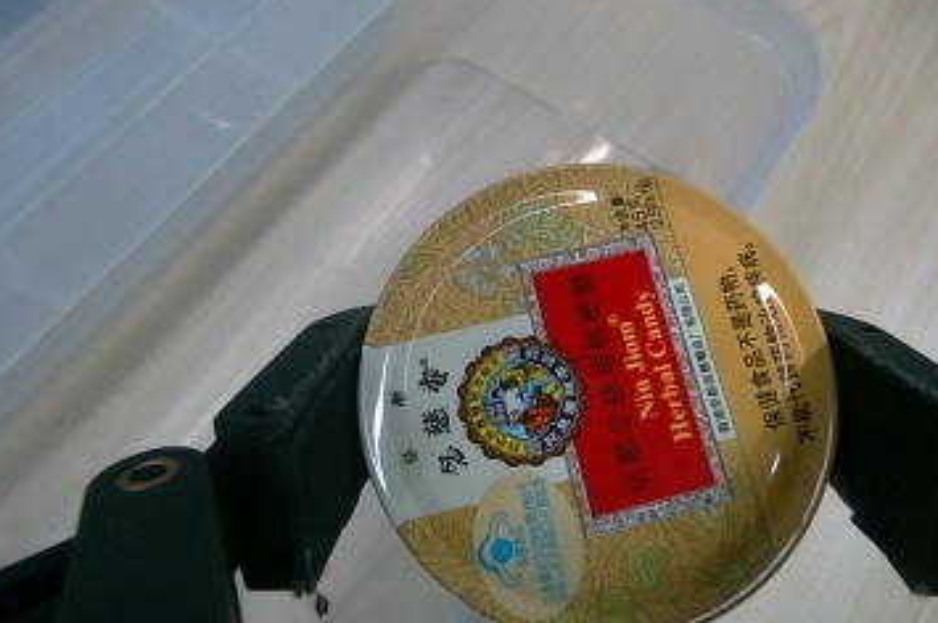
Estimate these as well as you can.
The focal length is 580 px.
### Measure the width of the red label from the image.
roughly 0.6 inches

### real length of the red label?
roughly 1.3 inches

